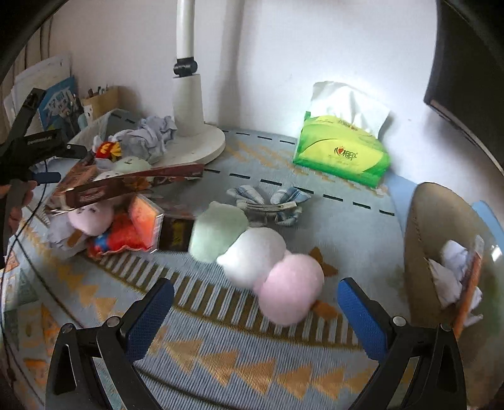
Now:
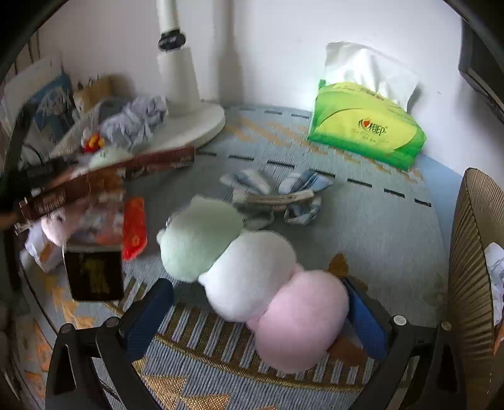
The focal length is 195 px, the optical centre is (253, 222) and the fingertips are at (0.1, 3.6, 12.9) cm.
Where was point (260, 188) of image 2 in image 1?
[256, 199]
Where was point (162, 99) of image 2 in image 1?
[171, 119]
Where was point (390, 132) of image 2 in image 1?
[360, 157]
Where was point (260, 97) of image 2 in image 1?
[254, 123]
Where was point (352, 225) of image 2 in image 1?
[326, 228]
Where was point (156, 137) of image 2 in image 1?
[168, 152]
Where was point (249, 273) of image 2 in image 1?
[255, 253]
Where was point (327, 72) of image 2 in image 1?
[312, 105]
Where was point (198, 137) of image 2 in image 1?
[205, 155]
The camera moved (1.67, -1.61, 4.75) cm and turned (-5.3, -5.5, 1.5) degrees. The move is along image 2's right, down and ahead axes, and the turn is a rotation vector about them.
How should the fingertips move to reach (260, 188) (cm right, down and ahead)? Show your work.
Match in image 1: (256, 199)
Lens distortion: small
Corrected for the turn = (256, 199) rotated by (5.3, 5.5, -1.5) degrees = (274, 180)
Shift in x = 274 − 260 = 14 px
Pixels from centre = 274 − 253 = 21 px
Depth = (focal length × move right − pixels from centre × move ahead) ÷ shift = (195 × 1.67 − 21 × 4.75) ÷ 14 = (325.65 − 99.75) ÷ 14 = 225.9 ÷ 14 = 16.1 cm
Right of the camera = (x − centre x) × depth ÷ focal length = (260 − 253) × 16.1 ÷ 195 = 0.6 cm
Down from the camera = (y − centre y) × depth ÷ focal length = (188 − 222) × 16.1 ÷ 195 = -2.8 cm
From the fingertips = (right, down, depth) − fingertips = (0.6, -2.8, 16.1) − (0.1, 3.6, 12.9) = (0.5, -6.4, 3.2) cm
Between the fingers? no
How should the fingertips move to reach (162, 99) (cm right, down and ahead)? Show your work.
Match in image 1: (171, 119)
Lens distortion: too large to triangulate
Depth by eye ≈ 19.4 cm
Right of the camera ≈ -11.7 cm
Down from the camera ≈ -15.7 cm
From the fingertips = (right, down, depth) − fingertips = (-11.7, -15.7, 19.4) − (0.1, 3.6, 12.9) = (-11.8, -19.3, 6.5) cm
Between the fingers? no
